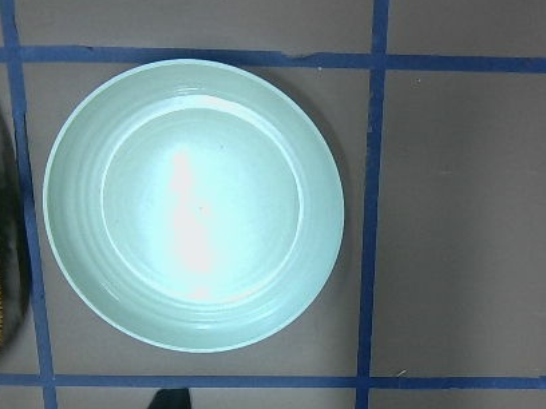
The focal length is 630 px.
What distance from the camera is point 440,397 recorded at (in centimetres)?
46.5

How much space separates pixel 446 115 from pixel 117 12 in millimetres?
224

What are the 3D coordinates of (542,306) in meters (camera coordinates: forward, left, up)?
(0.443, -0.199, -0.075)

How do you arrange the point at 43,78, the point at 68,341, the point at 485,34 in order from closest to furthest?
the point at 485,34, the point at 43,78, the point at 68,341

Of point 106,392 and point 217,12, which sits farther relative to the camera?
point 106,392

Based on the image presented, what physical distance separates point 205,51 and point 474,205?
21.0cm

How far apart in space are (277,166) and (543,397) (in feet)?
0.895

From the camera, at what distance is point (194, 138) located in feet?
1.400

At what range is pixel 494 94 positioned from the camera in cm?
41.3

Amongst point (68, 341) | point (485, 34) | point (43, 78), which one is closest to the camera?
point (485, 34)

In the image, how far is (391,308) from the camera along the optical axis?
0.451 metres

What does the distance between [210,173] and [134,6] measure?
115mm

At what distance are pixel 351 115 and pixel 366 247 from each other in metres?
0.094

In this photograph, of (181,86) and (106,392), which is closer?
(181,86)

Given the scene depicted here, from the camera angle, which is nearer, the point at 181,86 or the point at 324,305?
the point at 181,86

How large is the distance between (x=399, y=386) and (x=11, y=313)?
0.292 m

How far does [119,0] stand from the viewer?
418mm

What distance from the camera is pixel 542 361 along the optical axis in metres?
0.453

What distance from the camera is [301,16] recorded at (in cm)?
41.1

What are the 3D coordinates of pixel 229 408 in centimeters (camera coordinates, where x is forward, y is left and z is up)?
(47.7, 3.4, -15.7)

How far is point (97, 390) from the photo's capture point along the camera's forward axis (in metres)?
0.480

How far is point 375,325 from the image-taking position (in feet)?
1.493

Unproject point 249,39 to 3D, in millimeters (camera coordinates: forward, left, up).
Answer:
(417, 15, 107)
